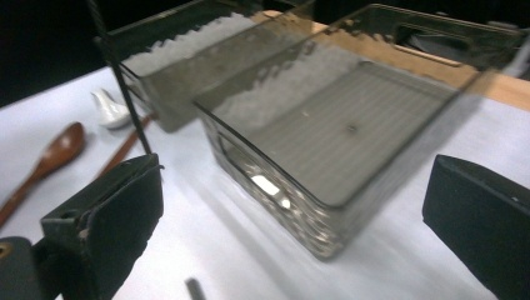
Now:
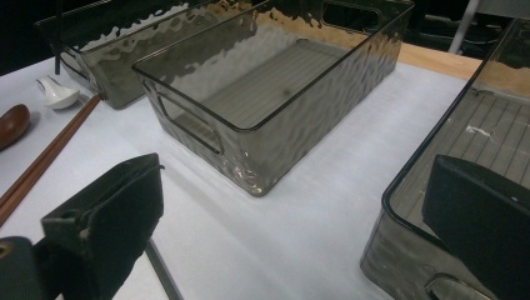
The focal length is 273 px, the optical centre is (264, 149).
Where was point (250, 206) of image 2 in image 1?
[316, 273]
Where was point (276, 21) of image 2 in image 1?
[341, 43]
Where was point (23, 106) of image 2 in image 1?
[79, 125]
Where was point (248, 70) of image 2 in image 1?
[306, 96]
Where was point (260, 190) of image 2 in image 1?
[328, 255]
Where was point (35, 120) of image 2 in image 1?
[89, 139]
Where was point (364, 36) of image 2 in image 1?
[444, 66]
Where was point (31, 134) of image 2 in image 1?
[86, 154]
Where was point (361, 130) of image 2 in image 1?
hidden
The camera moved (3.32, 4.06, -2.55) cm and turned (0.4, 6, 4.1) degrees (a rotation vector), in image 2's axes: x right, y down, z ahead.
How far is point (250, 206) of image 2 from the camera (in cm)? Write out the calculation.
In image 1: (316, 273)
Lens distortion: small
With the camera's turn undone = (316, 273) rotated by (-0.4, -6, -4.1) degrees = (296, 270)
Parallax in y = 270 − 206 = 64 px
Pixels from centre = 270 − 149 = 121 px
Depth = (focal length × move down − pixels from centre × move ahead) / parallax = (273 × 4.06 − 121 × (-2.55)) / 64 = (1108.38 − (-308.55)) / 64 = 1416.93 / 64 = 22.1 cm
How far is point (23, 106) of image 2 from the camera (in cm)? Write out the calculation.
In image 1: (79, 125)
Lens distortion: small
With the camera's turn undone = (79, 125) rotated by (-0.4, -6, -4.1) degrees = (33, 140)
Parallax in y = 140 − 106 = 34 px
Pixels from centre = 140 − 149 = -9 px
Depth = (focal length × move down − pixels from centre × move ahead) / parallax = (273 × 4.06 − (-9) × (-2.55)) / 34 = (1108.38 − 22.95) / 34 = 1085.43 / 34 = 31.9 cm
